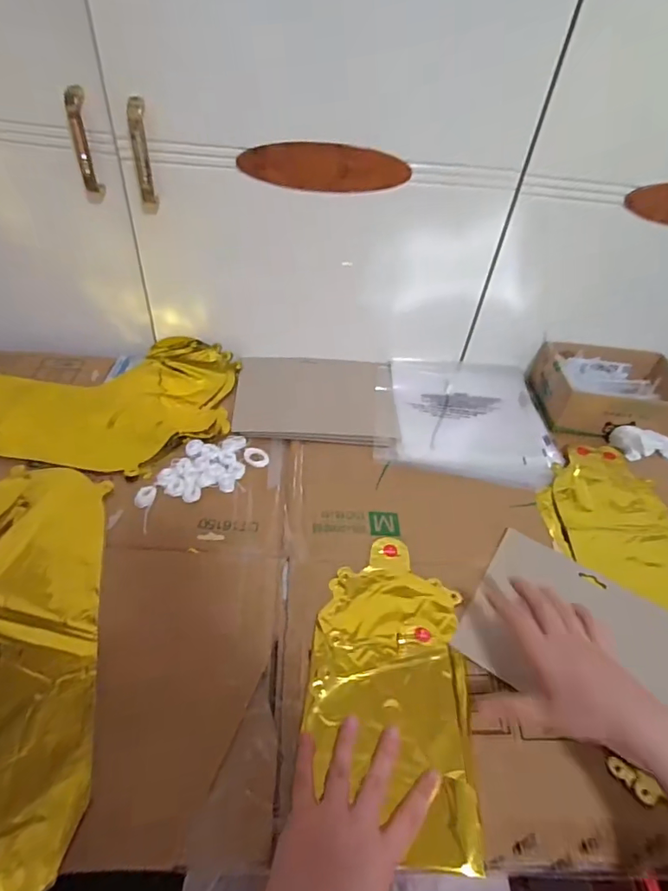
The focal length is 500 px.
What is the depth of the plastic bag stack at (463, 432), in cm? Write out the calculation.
Edge pixels: (387, 456), (561, 456)
True span ≈ 24.1 cm
Apparent span = 561 - 387 = 174 px
Depth = focal length × true span / apparent span = 500 × 24.1 / 174 = 69.3 cm
